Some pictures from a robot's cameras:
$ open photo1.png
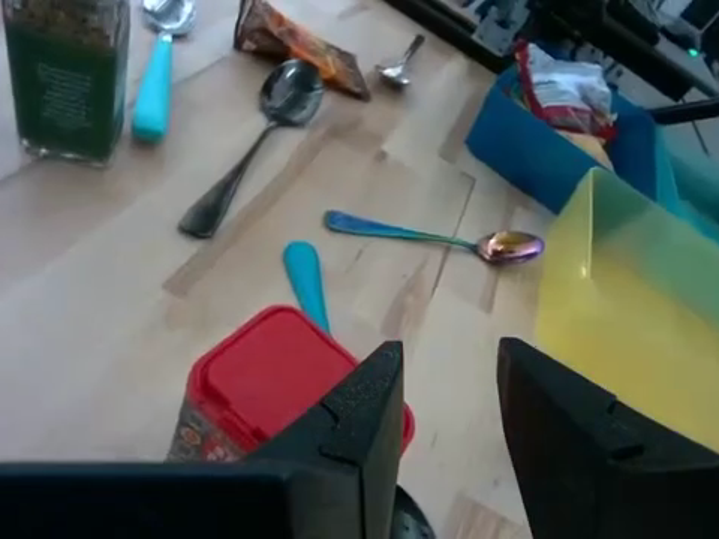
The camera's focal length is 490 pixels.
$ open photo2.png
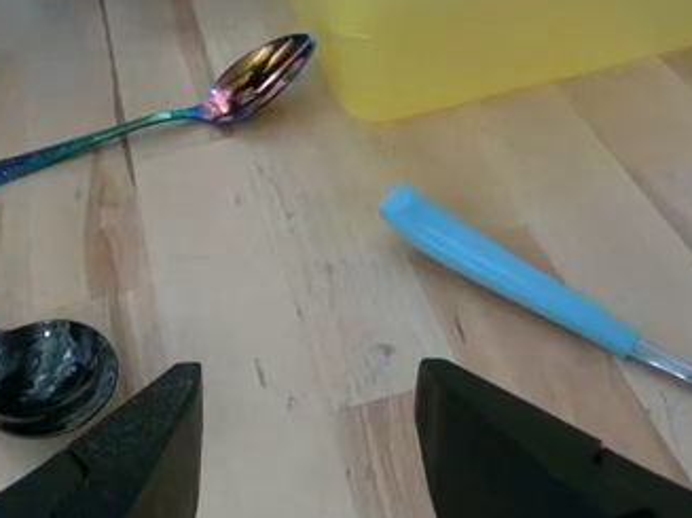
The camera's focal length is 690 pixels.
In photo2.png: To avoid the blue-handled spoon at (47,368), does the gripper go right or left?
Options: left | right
right
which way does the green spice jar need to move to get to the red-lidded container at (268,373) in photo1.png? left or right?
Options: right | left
right
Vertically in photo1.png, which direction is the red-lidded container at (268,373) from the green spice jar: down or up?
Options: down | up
down
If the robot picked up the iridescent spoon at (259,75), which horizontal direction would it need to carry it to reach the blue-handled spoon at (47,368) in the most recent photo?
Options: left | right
left
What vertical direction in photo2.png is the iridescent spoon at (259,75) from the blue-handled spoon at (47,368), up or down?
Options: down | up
up
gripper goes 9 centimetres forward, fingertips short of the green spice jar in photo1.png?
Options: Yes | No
Yes
